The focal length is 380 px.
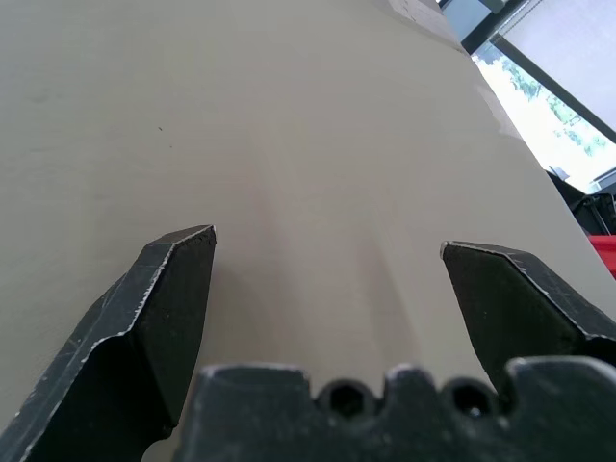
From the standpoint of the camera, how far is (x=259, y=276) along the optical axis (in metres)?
0.115

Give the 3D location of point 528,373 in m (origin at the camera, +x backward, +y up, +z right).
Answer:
(-0.054, -0.021, 0.033)

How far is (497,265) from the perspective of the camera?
7.8 centimetres

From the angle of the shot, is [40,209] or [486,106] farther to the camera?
[486,106]

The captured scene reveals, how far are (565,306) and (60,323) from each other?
10.0cm

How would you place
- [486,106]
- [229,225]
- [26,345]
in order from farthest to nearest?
1. [486,106]
2. [229,225]
3. [26,345]

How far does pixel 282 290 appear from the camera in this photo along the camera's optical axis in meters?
0.118

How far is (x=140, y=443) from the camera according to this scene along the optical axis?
64 millimetres

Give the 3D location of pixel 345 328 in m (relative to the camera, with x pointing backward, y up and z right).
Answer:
(-0.122, -0.032, 0.014)

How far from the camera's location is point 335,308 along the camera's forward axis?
0.125m

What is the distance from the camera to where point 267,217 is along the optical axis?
0.131 m

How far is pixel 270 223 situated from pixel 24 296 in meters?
0.071

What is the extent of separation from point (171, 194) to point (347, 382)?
0.080 m

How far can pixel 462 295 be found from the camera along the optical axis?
3.70 inches

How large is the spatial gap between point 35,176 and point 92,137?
0.85 inches

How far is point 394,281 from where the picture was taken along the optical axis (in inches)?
5.70

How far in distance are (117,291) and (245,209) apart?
0.220 ft

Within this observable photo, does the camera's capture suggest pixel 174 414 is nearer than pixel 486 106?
Yes

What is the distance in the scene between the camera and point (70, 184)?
0.336 ft

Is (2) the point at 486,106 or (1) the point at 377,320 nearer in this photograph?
(1) the point at 377,320

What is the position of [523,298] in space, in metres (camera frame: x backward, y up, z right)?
(-0.070, -0.013, 0.041)

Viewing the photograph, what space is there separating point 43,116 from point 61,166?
0.060 ft

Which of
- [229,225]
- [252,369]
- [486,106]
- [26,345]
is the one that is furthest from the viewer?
[486,106]
